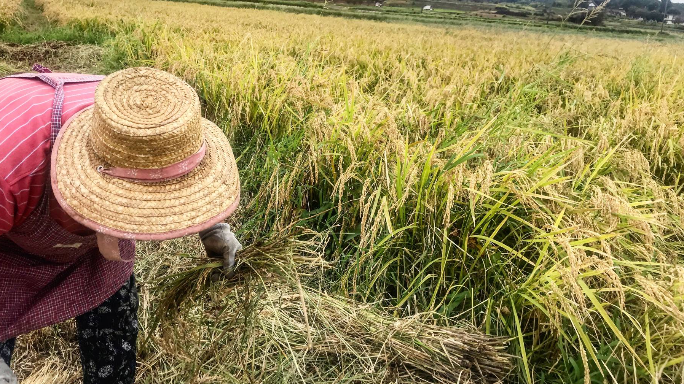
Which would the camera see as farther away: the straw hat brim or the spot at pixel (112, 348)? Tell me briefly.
The spot at pixel (112, 348).

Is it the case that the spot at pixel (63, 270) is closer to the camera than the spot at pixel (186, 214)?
Nope.

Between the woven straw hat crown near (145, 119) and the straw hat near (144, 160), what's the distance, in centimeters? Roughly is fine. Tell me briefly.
Best guess: 8 centimetres.

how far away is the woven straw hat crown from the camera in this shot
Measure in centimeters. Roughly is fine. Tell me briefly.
Its depth is about 92 centimetres.

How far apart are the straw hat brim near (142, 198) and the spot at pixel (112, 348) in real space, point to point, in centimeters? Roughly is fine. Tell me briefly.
About 64 centimetres apart.

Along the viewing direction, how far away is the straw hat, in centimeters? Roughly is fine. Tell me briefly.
It's 94 centimetres away.

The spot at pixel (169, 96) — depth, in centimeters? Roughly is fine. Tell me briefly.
Approximately 99 centimetres.

